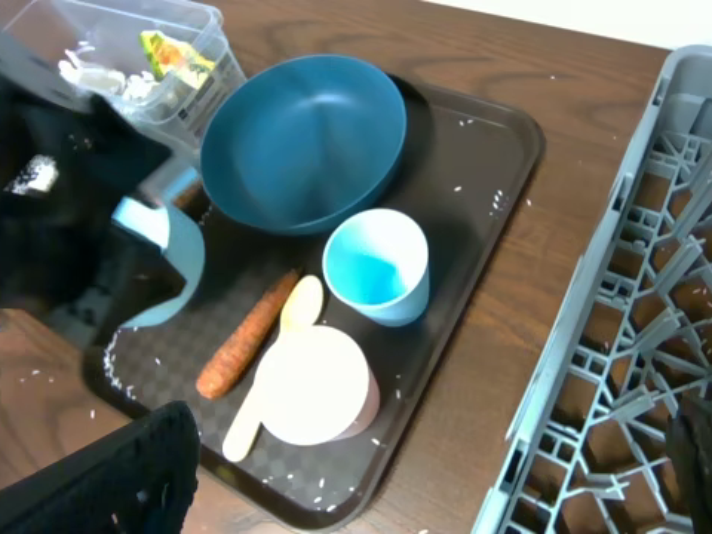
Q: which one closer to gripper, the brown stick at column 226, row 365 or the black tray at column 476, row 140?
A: brown stick
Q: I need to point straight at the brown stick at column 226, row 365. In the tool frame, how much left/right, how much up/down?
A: left: 16.2 cm / down: 16.4 cm
